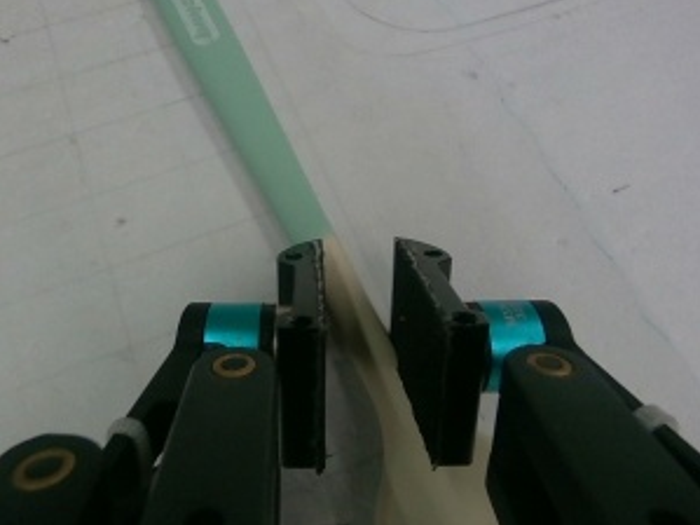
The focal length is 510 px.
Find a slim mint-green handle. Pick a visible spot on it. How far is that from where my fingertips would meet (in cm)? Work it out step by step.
Where the fingertips would meet: pixel (346, 296), depth ≈ 11.2 cm
Slim mint-green handle: pixel (202, 31), depth ≈ 14.3 cm
Forward = object depth − fingertip depth = 14.3 − 11.2 = 3.1 cm
Right of the fingertips ≈ -3.8 cm
Down from the fingertips ≈ -7.3 cm
Distance = √(forward² + right² + down²) = √(3.1² + (-3.8)² + (-7.3)²) = 8.8 cm
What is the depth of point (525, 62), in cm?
13.9
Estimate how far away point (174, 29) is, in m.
0.143
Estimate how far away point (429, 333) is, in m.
0.077
